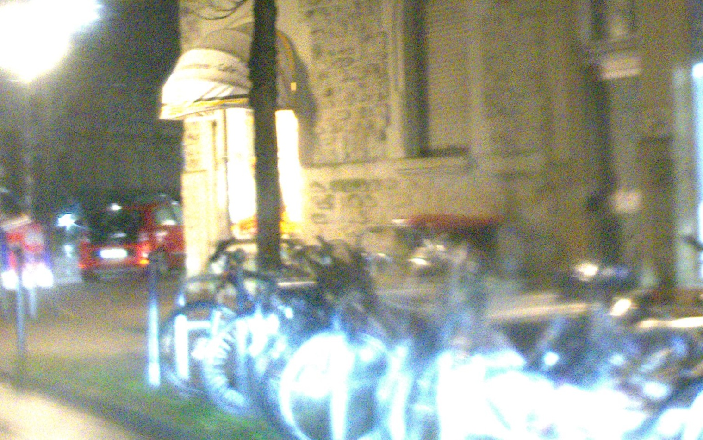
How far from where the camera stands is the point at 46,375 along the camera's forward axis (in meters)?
13.5

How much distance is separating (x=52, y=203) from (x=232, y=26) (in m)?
3.47

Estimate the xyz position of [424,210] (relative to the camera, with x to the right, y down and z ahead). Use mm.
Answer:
(814, -103, 17689)

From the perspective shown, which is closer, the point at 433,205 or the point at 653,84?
the point at 653,84

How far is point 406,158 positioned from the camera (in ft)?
59.1

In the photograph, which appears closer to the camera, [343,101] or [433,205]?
[433,205]

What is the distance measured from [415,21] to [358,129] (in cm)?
159

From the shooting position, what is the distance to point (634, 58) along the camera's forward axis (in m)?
15.0

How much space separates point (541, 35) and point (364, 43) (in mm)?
3186

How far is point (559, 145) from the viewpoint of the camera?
15.7 metres

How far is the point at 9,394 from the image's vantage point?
12724 mm

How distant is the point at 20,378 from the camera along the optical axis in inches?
525

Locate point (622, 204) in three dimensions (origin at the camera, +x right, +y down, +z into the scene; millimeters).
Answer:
(2660, -146, 15585)

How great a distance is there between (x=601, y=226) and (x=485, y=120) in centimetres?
193

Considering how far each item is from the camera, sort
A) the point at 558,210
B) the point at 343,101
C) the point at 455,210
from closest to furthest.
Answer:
the point at 558,210 < the point at 455,210 < the point at 343,101

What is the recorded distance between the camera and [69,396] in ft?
39.9

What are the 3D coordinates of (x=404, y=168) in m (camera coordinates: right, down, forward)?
(0.60, -0.58, 17.92)

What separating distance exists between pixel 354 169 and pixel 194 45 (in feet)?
12.0

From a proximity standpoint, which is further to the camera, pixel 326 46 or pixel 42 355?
pixel 326 46

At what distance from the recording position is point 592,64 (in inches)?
612

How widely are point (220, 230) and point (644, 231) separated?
774cm

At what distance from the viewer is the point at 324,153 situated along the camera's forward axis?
63.1 ft

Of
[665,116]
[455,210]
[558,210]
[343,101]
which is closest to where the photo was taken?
[665,116]
